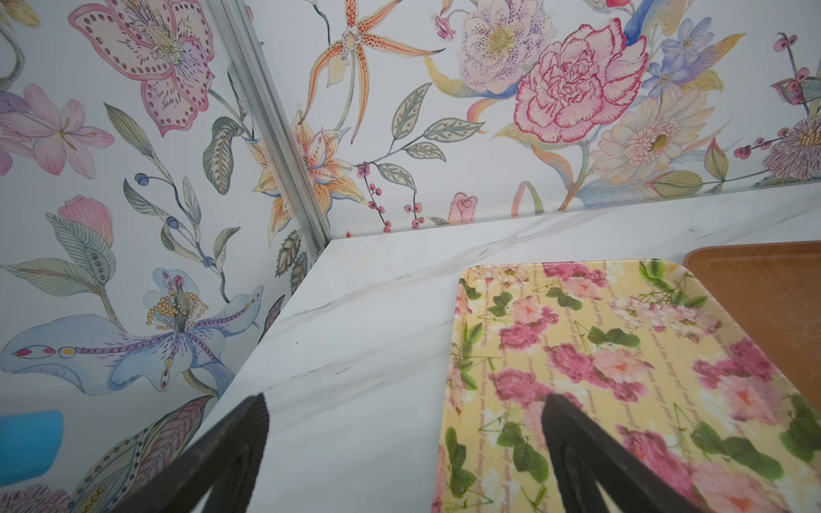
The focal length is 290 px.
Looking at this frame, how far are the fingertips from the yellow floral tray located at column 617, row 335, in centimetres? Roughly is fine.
23
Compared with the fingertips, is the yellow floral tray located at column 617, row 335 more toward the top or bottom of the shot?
top
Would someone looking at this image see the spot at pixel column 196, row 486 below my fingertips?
yes
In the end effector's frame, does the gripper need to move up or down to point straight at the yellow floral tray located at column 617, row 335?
down
